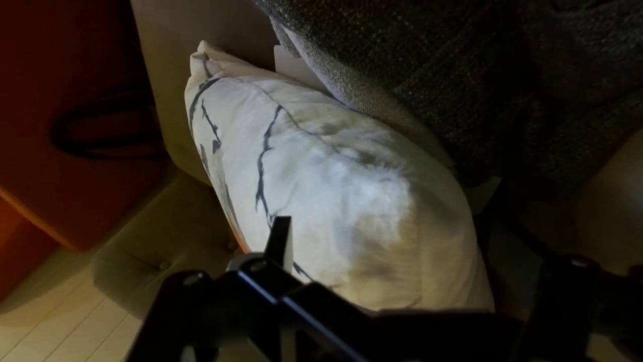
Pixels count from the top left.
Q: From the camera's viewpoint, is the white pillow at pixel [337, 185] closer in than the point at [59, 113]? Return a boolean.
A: True
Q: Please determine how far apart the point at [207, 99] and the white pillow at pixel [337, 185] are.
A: Around 27.0 cm.
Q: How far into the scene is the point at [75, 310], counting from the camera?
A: 95.2 cm.
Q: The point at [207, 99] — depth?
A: Close to 38.9 cm.
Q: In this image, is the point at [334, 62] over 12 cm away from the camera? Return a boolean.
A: True
